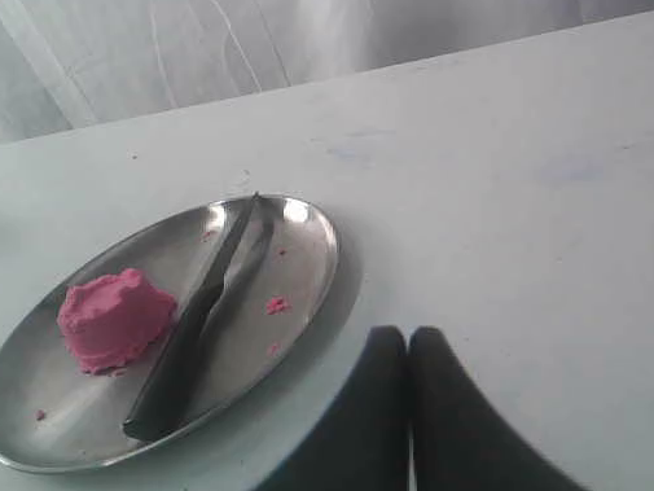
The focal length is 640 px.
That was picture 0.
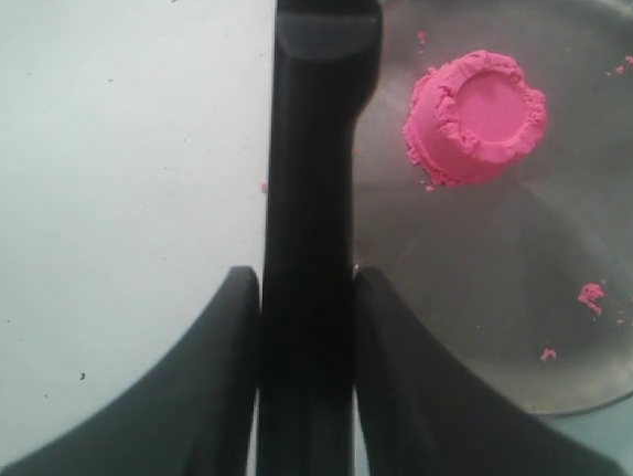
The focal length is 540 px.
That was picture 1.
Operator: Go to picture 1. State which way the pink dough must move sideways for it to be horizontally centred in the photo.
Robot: Left.
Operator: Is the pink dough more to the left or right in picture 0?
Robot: Left.
